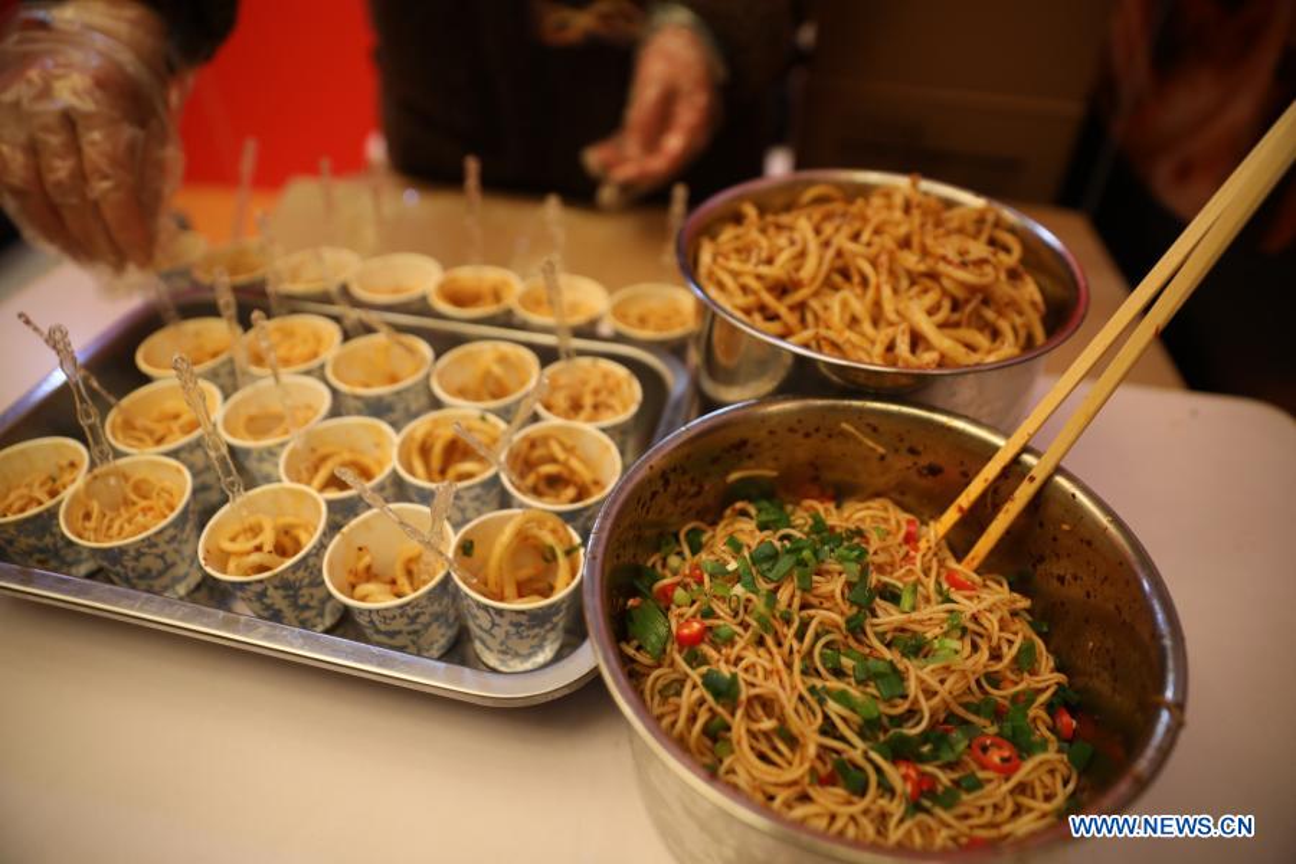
* **distance camera to the clear plastic glove at column 661, row 114:** 76 centimetres.
* **est. length of the metal bowl rim at column 880, row 180:** 27 centimetres.
* **the metal bowl rim at column 880, row 180 or the stainless steel bowl at column 831, row 375 in front:** The stainless steel bowl.
